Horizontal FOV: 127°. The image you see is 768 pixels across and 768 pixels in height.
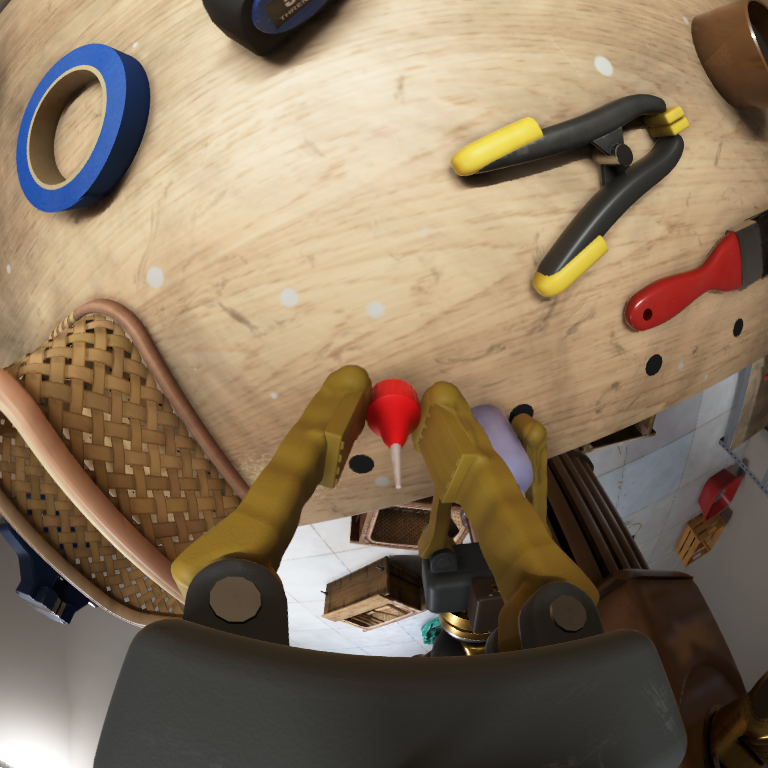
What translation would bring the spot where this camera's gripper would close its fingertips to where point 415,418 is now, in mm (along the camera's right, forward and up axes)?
(8, -11, -4)

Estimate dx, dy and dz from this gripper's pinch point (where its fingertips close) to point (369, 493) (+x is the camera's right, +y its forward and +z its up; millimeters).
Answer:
(-15, 127, -77)

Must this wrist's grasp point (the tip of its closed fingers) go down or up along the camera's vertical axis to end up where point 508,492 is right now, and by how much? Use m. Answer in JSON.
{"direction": "down", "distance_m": 0.022}

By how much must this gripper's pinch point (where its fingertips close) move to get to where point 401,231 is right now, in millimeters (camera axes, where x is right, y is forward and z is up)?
(6, 36, 90)

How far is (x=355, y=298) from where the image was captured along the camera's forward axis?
18.9 cm

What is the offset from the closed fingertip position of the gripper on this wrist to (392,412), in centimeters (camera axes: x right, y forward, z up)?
(0.0, -1.6, -0.1)

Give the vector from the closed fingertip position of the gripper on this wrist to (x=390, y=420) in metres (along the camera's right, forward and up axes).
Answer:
(-0.001, -0.018, -0.004)

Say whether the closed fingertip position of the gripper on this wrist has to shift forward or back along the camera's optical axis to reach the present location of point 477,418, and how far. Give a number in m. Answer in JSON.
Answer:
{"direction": "forward", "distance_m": 0.077}

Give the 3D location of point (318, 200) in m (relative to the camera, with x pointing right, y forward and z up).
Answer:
(-0.034, 0.163, 0.096)

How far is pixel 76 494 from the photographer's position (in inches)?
4.37

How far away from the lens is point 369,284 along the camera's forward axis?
0.610ft

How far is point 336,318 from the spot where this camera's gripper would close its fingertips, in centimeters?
8.1

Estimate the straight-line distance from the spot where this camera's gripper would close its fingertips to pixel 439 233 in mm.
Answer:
100

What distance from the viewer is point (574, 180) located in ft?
0.51

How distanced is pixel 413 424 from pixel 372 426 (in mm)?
15

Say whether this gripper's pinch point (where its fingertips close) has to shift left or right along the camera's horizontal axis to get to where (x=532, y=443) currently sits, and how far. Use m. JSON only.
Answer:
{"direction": "right", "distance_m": 0.084}

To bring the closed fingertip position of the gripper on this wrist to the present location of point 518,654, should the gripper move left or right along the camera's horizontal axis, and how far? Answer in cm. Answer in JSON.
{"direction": "right", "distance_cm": 1.7}

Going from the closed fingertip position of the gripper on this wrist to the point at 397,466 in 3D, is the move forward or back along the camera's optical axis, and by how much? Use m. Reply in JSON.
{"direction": "back", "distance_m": 0.033}

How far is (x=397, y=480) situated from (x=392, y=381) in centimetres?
4.4

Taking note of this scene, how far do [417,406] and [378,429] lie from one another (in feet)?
0.05
